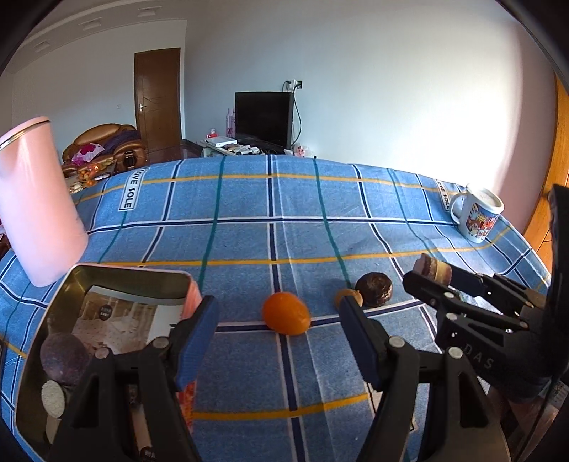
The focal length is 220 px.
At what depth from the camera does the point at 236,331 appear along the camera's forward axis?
0.174 m

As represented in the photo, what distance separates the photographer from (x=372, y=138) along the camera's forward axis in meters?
1.121

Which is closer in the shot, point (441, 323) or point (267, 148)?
point (441, 323)

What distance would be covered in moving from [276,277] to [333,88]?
1.452 metres

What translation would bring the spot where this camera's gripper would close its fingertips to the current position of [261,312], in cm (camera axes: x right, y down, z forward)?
(-1.3, 2.2, 4.3)

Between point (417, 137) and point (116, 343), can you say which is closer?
point (116, 343)

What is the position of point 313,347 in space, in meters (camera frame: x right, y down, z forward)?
(0.029, 0.087, 0.165)

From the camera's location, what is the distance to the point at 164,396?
0.046 m

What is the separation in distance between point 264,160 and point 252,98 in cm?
162.5

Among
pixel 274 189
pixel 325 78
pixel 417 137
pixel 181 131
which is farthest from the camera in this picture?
pixel 181 131

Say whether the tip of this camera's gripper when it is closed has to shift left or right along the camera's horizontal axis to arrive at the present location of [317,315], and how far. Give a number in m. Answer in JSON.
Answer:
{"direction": "right", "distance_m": 0.036}

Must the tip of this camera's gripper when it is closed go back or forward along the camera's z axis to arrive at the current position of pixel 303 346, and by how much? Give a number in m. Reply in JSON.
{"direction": "forward", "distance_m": 0.035}

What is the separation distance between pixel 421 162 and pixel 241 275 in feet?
3.956

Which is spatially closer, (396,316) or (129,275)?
(129,275)

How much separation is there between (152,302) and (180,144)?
178.52 inches

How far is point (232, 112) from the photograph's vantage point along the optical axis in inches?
77.64

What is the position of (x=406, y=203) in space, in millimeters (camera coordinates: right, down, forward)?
(238, -74, 349)

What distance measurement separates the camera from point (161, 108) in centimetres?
308.1

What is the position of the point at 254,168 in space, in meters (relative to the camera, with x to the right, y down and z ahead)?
(-0.039, -0.120, 0.334)

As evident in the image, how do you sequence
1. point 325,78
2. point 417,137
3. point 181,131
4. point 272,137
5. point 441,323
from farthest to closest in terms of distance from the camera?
point 181,131 > point 272,137 > point 325,78 > point 417,137 > point 441,323

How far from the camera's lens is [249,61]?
1585mm

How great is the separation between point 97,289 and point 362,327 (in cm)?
25.2

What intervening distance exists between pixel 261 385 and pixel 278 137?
1.653 m

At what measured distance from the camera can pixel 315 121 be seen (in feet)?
4.536

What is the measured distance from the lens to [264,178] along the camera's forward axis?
329mm

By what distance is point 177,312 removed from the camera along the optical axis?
0.577ft

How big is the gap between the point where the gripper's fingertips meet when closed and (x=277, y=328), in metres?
0.048
